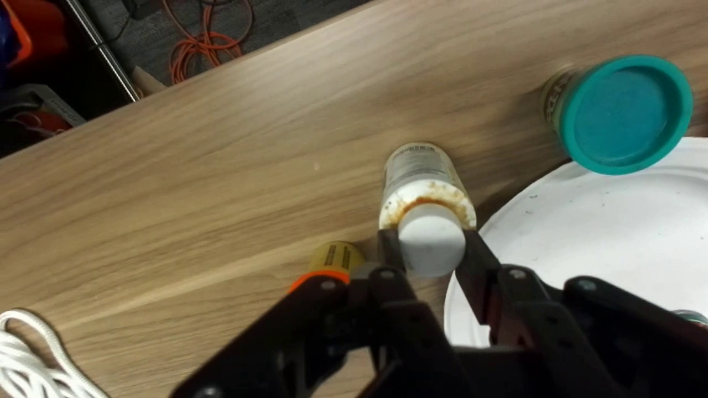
Prompt: Tell me if the pale bottle at x=420, y=165 is nearer to the camera than 9 centimeters. True or false?
Response: False

Prompt: Tell me if the point at x=665, y=124 is nearer to the camera than 7.2 centimeters. True or false?
Response: False

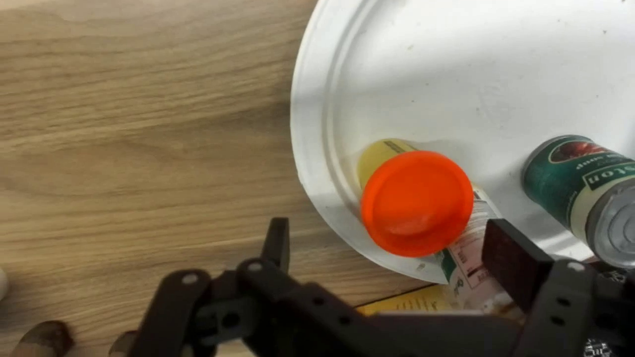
Prompt: Tell me if the white bottle at x=474, y=269 is nearer to the camera than 6 centimeters. True or false?
Response: False

Prompt: Tell me if the point at x=596, y=321 is nearer to the camera than 20 centimeters. True or false?
Response: True

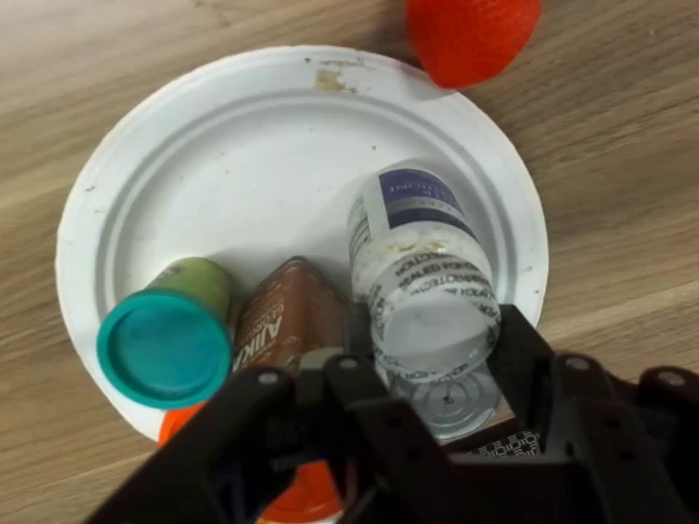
Prompt: Tell me if the plate at x=245, y=175 is nearer to the camera than 12 centimeters. True or false?
Response: False

Prompt: Tell me if the white bottle at x=422, y=269 is nearer to the camera than 28 centimeters. True or false?
Response: True

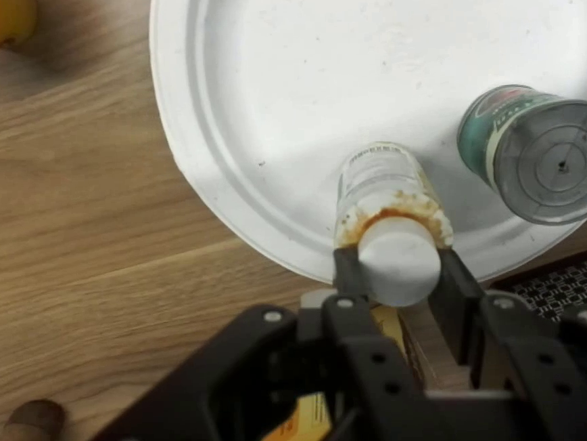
Prompt: Tell me if the small green can at x=562, y=160 is nearer to the camera than 38 centimeters. True or false?
Response: True

Prompt: Tell me if the white-capped bottle at x=398, y=265 is nearer to the camera than 6.4 centimeters. True or false?
Response: False

